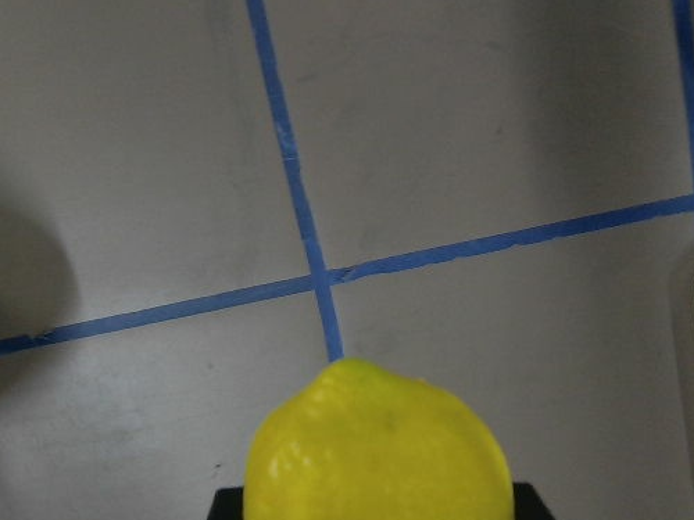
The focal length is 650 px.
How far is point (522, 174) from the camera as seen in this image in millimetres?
396

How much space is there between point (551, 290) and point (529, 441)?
102 millimetres

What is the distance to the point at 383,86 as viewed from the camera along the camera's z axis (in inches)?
15.17

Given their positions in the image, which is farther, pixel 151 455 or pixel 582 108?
pixel 151 455

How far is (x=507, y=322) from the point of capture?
41.1 cm

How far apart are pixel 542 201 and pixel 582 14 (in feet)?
0.355

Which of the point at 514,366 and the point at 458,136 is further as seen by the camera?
the point at 514,366

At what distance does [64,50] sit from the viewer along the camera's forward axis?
378 millimetres

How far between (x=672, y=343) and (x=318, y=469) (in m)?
0.352

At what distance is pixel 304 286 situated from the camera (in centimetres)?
40.5

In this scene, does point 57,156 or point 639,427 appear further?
point 639,427

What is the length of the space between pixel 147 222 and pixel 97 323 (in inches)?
2.93

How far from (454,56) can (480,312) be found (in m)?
0.156

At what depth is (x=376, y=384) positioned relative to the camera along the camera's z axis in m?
0.153

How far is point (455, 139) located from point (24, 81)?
10.19 inches

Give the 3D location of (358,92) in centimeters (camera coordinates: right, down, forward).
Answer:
(0.7, -9.9, 38.6)

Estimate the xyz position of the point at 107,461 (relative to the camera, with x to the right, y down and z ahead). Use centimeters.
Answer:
(-16.1, 13.5, 42.3)

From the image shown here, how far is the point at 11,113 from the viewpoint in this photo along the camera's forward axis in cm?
38.4

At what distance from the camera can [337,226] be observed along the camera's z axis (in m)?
0.399

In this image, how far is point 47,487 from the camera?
426 mm

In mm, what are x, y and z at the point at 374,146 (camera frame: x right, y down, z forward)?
(16, -68, 391)
